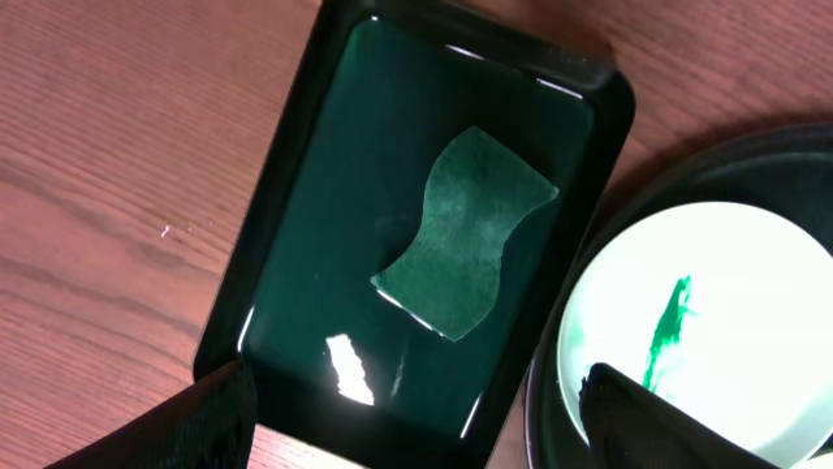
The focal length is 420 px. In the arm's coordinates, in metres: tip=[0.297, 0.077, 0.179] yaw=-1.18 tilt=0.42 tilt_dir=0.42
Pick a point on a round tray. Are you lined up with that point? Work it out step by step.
Round tray: pixel (768, 171)
Where the gripper would land: (421, 279)
Gap right in the picture ≈ 0.225 m
Gap up in the picture ≈ 0.072 m
Picture right, in the arm's axes = (cos(yaw), sin(yaw)) = (cos(-1.18), sin(-1.18)) = (0.381, -0.925)
Picture up, in the arm's axes = (-sin(yaw), cos(yaw)) = (0.925, 0.381)
Move = gap right × picture right + gap up × picture up = 0.225 × (0.381, -0.925) + 0.072 × (0.925, 0.381) = (0.152, -0.181) m
Goal = tip + move = (0.297, 0.077) + (0.152, -0.181) = (0.449, -0.104) m
Distance to move = √(0.152² + (-0.181)²) = 0.236 m
Lined up (within 0.02 m)? 0.236 ≥ 0.02, so no
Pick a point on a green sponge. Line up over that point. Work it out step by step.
Green sponge: pixel (487, 189)
Where the gripper would land: (421, 279)
Gap right in the picture ≈ 0.038 m
Gap up in the picture ≈ 0.056 m
Picture right, in the arm's axes = (cos(yaw), sin(yaw)) = (cos(-1.18), sin(-1.18)) = (0.381, -0.925)
Picture up, in the arm's axes = (-sin(yaw), cos(yaw)) = (0.925, 0.381)
Move = gap right × picture right + gap up × picture up = 0.038 × (0.381, -0.925) + 0.056 × (0.925, 0.381) = (0.066, -0.014) m
Goal = tip + move = (0.297, 0.077) + (0.066, -0.014) = (0.363, 0.063) m
Distance to move = √(0.066² + (-0.014)²) = 0.067 m
Lined up already (within 0.02 m)? 0.067 ≥ 0.02, so no
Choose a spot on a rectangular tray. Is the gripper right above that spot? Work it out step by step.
Rectangular tray: pixel (418, 72)
Where the gripper would land: (421, 279)
Gap right in the picture ≈ -0.004 m
Gap up in the picture ≈ 0.132 m
Picture right, in the arm's axes = (cos(yaw), sin(yaw)) = (cos(-1.18), sin(-1.18)) = (0.381, -0.925)
Picture up, in the arm's axes = (-sin(yaw), cos(yaw)) = (0.925, 0.381)
Move = gap right × picture right + gap up × picture up = -0.004 × (0.381, -0.925) + 0.132 × (0.925, 0.381) = (0.121, 0.054) m
Goal = tip + move = (0.297, 0.077) + (0.121, 0.054) = (0.418, 0.131) m
Distance to move = √(0.121² + 0.054²) = 0.133 m
Lined up (within 0.02 m)? 0.133 ≥ 0.02, so no
